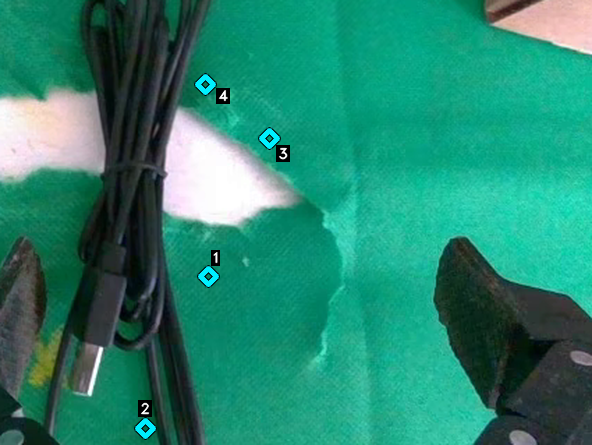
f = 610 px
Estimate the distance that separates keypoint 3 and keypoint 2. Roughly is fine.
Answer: Approximately 14 centimeters.
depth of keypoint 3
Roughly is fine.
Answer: It's roughly 28 centimeters from the lens.
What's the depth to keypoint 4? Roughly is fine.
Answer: About 27 centimeters.
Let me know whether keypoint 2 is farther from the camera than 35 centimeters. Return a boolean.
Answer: false
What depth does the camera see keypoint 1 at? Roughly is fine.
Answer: Looks like 27 centimeters.
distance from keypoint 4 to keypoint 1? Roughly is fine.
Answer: 9 centimeters
